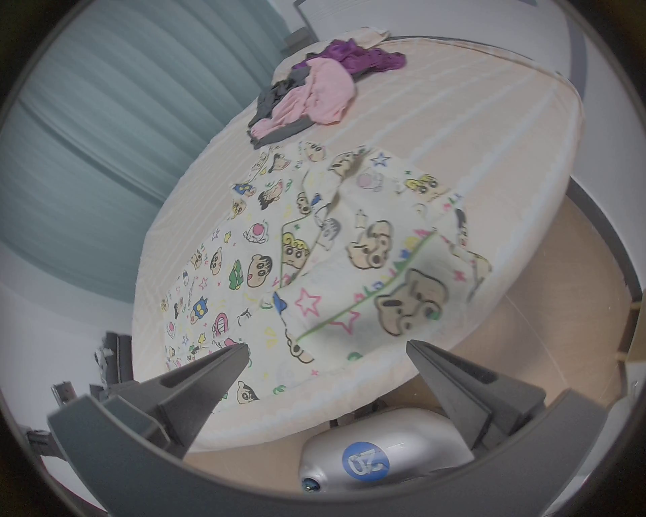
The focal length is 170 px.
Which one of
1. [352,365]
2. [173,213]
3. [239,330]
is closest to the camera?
[352,365]

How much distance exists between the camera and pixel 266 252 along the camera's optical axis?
24.9 centimetres

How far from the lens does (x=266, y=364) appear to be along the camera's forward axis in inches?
6.79

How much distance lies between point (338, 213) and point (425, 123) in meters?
0.207

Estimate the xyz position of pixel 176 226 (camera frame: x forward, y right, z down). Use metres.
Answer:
(0.550, -0.566, -0.123)

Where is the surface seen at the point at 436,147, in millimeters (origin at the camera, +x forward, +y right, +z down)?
(181, 151, -146)

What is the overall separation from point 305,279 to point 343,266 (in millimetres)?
37

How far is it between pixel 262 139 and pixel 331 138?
228 millimetres

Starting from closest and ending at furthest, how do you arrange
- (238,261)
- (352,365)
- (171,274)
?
(352,365) → (238,261) → (171,274)

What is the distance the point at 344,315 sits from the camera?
0.443 ft

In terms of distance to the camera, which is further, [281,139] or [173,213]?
[173,213]

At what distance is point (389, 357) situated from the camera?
0.138 meters

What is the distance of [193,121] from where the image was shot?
2.969 feet

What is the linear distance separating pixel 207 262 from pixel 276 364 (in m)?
0.265

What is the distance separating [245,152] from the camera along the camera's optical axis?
45.2cm

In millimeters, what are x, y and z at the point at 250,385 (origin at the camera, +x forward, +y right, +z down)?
(171, -87, 152)

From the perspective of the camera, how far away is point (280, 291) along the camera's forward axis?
168 mm

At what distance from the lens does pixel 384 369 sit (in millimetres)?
139

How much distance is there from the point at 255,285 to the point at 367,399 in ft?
0.629

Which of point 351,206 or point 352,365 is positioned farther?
point 351,206

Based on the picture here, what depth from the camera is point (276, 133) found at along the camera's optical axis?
14.33 inches

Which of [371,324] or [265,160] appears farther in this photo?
[265,160]

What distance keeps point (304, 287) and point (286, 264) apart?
6.1cm
